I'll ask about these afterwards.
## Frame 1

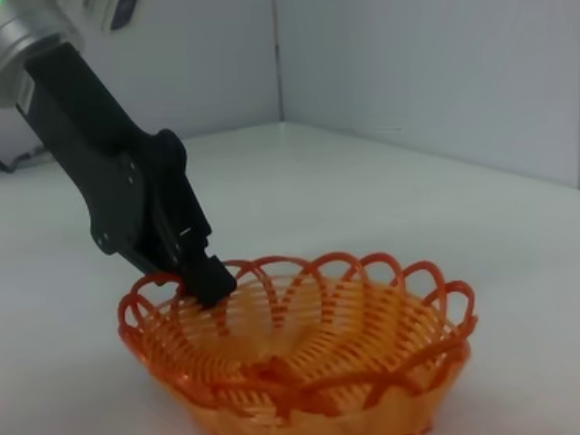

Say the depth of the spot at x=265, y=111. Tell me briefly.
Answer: 1020 millimeters, roughly.
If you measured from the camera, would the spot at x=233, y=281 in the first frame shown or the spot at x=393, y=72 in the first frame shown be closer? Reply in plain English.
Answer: The spot at x=233, y=281 in the first frame shown, I think.
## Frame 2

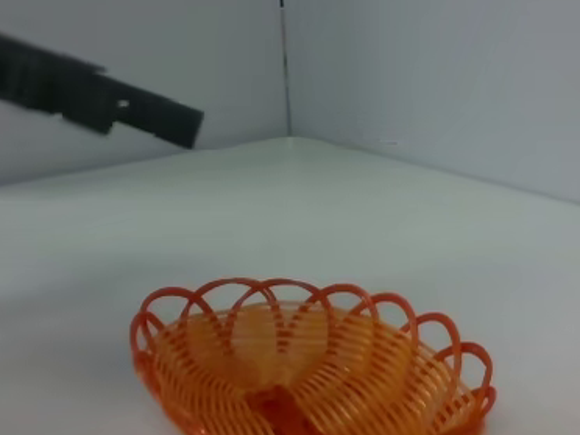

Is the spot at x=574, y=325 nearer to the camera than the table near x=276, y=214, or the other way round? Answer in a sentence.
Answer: The nearer one is the spot at x=574, y=325.
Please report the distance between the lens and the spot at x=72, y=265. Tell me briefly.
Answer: 629 millimeters or so.
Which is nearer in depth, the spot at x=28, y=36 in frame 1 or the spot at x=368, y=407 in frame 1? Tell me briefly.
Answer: Closer: the spot at x=368, y=407 in frame 1
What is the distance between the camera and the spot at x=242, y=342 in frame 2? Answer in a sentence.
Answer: The spot at x=242, y=342 in frame 2 sits about 438 millimeters away.
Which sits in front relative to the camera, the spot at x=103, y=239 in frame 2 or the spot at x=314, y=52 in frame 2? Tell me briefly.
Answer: The spot at x=103, y=239 in frame 2, it seems.
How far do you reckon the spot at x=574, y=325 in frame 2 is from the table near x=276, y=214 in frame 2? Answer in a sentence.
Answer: That's roughly 283 millimeters.
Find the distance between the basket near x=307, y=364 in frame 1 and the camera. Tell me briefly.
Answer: Somewhere near 414 millimeters.
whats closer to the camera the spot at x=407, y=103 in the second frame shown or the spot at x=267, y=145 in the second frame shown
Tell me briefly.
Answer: The spot at x=407, y=103 in the second frame shown.
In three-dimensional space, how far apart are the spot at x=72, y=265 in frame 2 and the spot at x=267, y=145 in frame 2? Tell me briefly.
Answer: Around 389 millimeters, point to point.
